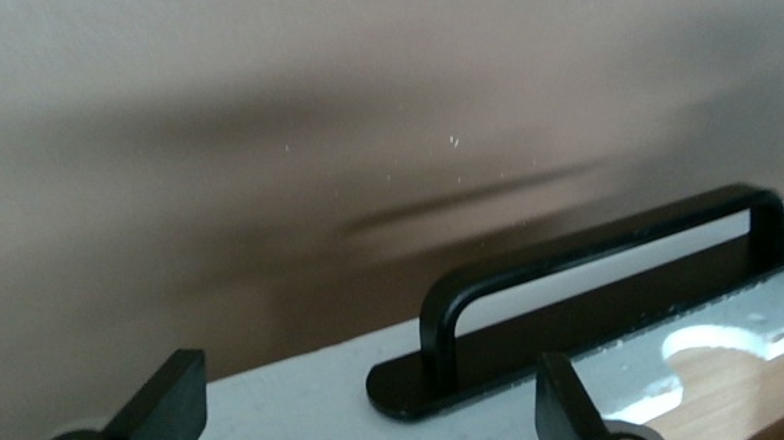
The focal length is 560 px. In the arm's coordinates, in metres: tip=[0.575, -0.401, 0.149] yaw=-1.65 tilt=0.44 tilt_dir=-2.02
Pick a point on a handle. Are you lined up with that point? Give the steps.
Handle: at (479, 279)
Going straight down, the gripper lands at: (268, 201)
Gap right in the picture ≈ 0.044 m
Gap up in the picture ≈ 0.011 m (measured in the arm's xy plane; from this camera angle, the point appears below the landing spot)
Picture right, in the arm's axes = (cos(yaw), sin(yaw)) = (cos(-1.65), sin(-1.65)) = (-0.079, -0.997)
Picture up, in the arm's axes = (-sin(yaw), cos(yaw)) = (0.997, -0.079)
Move = gap right × picture right + gap up × picture up = 0.044 × (-0.079, -0.997) + 0.011 × (0.997, -0.079) = (0.007, -0.045) m
New position = tip + move = (0.575, -0.401) + (0.007, -0.045) = (0.582, -0.446) m
Distance to move = √(0.007² + (-0.045)²) = 0.046 m
Lined up (within 0.02 m)? 0.046 ≥ 0.02, so no
